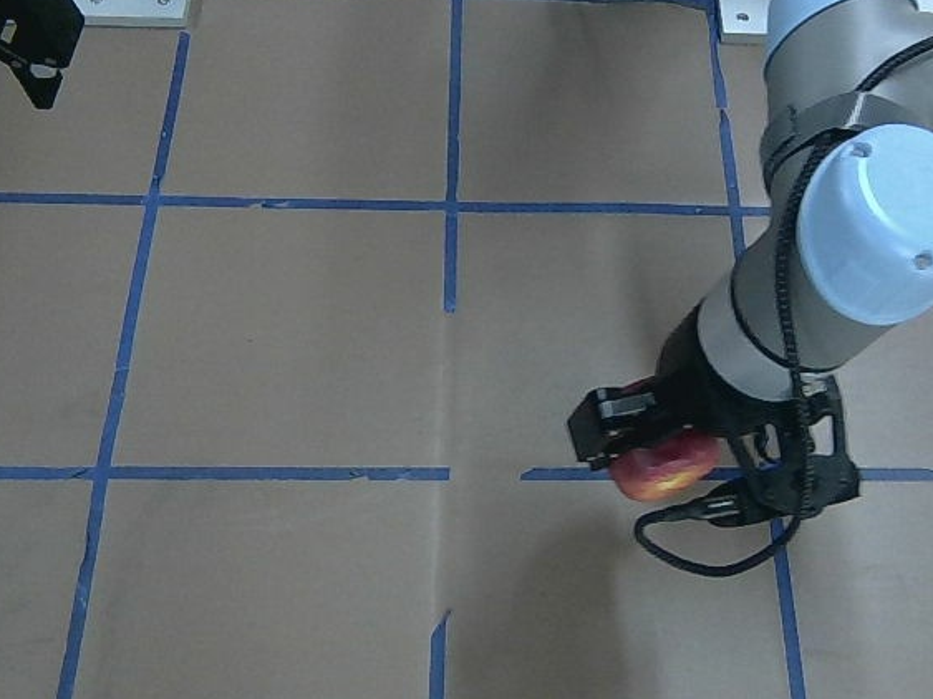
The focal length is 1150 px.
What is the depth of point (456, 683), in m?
0.778
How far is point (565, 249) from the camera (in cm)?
95.3
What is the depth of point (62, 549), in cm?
81.0
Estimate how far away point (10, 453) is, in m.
0.844
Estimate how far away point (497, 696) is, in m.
0.775
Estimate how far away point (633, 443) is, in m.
0.700
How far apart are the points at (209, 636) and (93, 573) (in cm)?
9.5
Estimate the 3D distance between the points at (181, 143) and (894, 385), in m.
0.626
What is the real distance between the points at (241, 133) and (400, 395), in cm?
28.9
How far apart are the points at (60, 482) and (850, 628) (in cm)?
57.4
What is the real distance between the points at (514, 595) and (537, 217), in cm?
31.9
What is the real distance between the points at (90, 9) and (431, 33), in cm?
30.9
